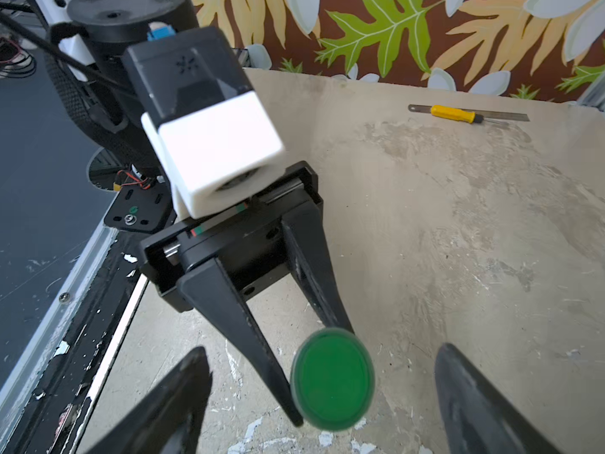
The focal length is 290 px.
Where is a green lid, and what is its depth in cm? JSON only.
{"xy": [333, 371], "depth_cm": 11.1}
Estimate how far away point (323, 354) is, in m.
0.114
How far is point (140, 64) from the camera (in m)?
0.079
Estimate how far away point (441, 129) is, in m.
0.500
